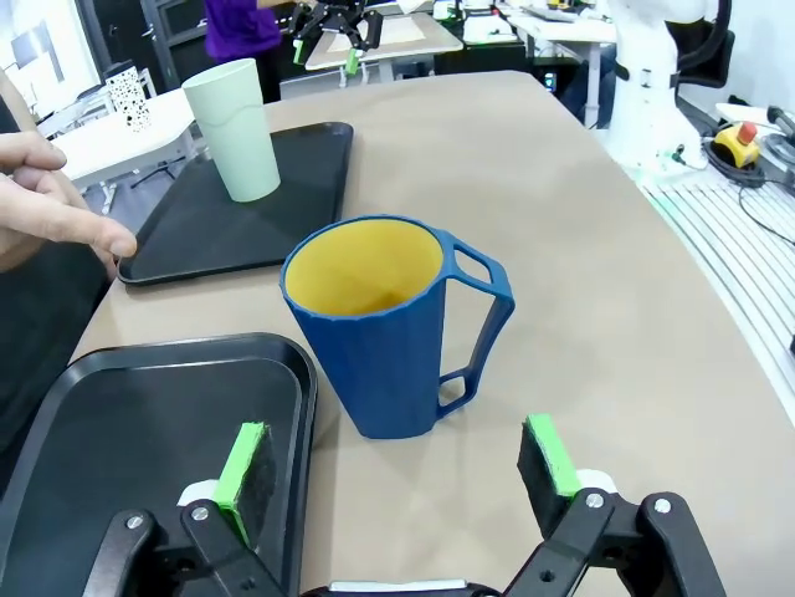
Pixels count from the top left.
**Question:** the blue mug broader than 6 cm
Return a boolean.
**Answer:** true

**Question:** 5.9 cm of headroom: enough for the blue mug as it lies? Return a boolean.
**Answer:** false

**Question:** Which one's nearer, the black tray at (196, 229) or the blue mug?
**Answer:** the blue mug

